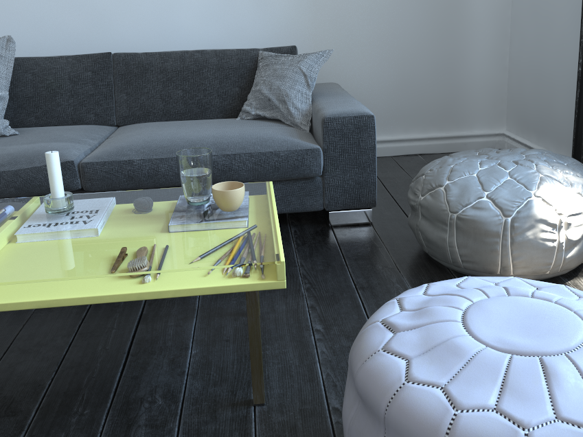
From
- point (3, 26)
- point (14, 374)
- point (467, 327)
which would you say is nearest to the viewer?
point (467, 327)

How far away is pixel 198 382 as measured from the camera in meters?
1.60

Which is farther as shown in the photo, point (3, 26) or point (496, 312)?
point (3, 26)

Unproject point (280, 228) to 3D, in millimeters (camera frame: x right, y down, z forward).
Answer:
(-46, 39, 2608)

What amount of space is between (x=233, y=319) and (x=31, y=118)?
5.80ft

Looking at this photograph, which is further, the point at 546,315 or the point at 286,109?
the point at 286,109

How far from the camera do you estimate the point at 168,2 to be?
10.8ft

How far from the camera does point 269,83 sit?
9.30 feet

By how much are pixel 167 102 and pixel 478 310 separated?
229cm

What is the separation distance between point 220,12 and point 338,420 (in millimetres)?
2539

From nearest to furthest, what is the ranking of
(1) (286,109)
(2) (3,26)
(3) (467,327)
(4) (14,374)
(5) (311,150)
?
1. (3) (467,327)
2. (4) (14,374)
3. (5) (311,150)
4. (1) (286,109)
5. (2) (3,26)

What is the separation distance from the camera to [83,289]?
1.32m

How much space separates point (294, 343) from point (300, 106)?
1333mm

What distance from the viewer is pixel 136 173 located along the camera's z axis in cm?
238

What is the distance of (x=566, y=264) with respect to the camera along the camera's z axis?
6.42 feet

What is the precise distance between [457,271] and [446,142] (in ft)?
5.64

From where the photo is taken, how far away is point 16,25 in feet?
10.7

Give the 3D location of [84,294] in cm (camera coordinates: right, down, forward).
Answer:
(-43, 16, 130)

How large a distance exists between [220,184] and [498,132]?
253 centimetres

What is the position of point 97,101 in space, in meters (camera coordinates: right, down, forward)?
(-0.97, -0.59, 3.02)

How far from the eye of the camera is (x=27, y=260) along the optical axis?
32.5 ft

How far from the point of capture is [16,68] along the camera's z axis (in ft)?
9.78

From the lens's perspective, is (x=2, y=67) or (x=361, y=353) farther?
(x=2, y=67)
